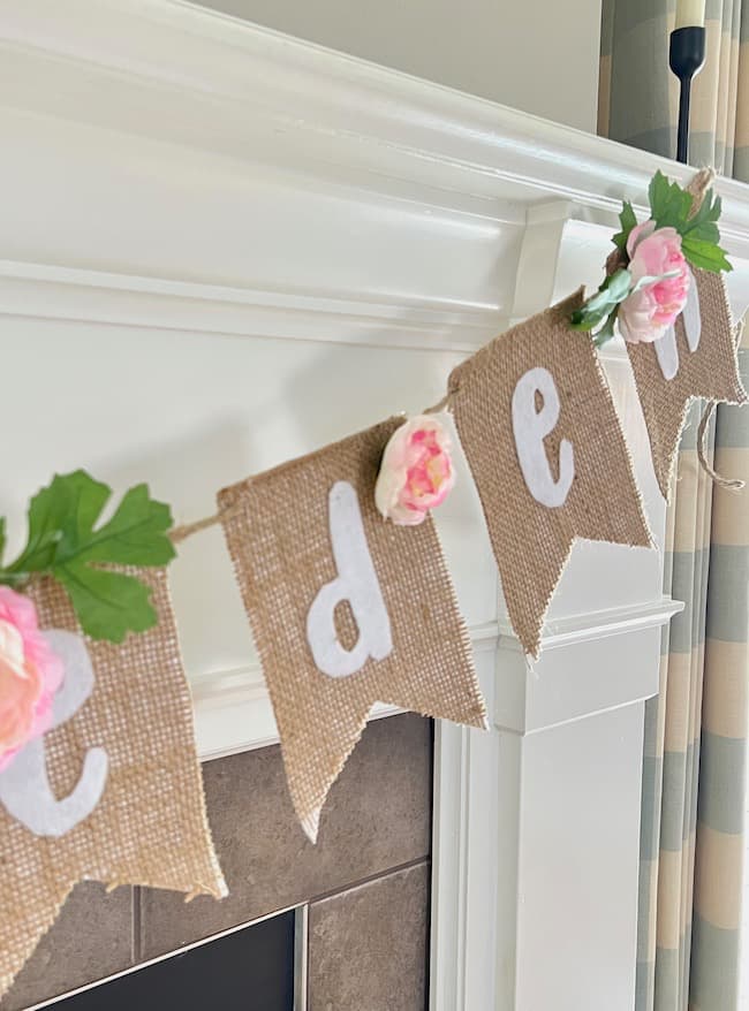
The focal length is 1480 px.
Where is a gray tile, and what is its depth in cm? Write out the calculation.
Position in the image: (279, 843)
Edge pixels: (143, 924), (431, 760)
Span in pixels = √((431 − 143)² + (924 − 760)²) = 331 px
True span ≈ 20.7 cm
Distance = focal length × true span / span in pixels = 1480 × 20.7 / 331 = 92.6 cm
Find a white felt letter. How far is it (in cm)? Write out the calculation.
Position in the image: (348, 590)
Edge pixels: (346, 481), (348, 675)
Span in pixels = √((348 − 346)² + (675 − 481)²) = 194 px
True span ≈ 9.7 cm
Distance = focal length × true span / span in pixels = 1480 × 9.7 / 194 = 74.0 cm
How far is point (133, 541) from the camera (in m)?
0.650
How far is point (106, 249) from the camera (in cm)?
73.1
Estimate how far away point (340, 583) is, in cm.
73.8
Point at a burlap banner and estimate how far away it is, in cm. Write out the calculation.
Position in the image: (343, 609)
Edge pixels: (312, 454), (316, 834)
Span in pixels = √((316 − 312)² + (834 − 454)²) = 380 px
True span ≈ 18.8 cm
Distance = focal length × true span / span in pixels = 1480 × 18.8 / 380 = 73.2 cm
